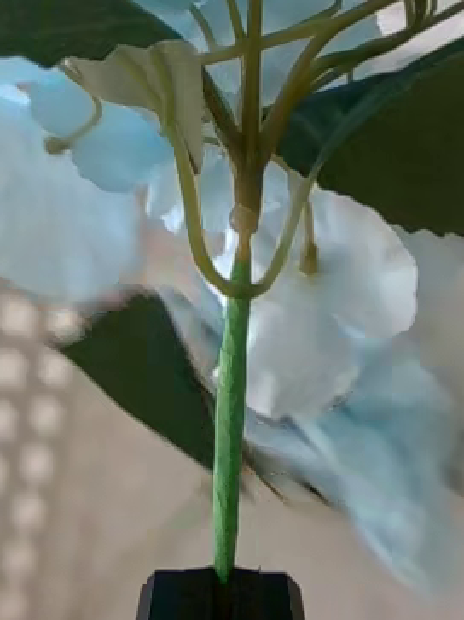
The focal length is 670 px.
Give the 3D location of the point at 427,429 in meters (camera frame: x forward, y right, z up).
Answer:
(0.260, 0.074, -0.045)

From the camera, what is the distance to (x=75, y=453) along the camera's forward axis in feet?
1.231

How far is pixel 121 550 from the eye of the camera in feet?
1.200

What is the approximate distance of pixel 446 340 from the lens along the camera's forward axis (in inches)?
12.81

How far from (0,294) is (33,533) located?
139mm

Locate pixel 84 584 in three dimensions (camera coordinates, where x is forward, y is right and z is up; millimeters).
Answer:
(369, -79, -147)

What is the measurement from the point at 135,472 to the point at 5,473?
6.8 centimetres

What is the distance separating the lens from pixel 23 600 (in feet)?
1.207

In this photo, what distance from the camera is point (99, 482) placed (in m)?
0.371

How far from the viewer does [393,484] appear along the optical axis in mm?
247

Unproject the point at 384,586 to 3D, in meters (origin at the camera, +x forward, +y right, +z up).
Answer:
(0.329, 0.073, -0.131)

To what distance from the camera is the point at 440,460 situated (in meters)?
0.264

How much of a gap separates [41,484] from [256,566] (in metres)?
0.121

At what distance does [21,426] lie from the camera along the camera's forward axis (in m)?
0.342

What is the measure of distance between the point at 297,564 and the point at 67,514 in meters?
0.127

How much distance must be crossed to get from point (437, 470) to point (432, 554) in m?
0.030

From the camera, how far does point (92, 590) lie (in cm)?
36.8
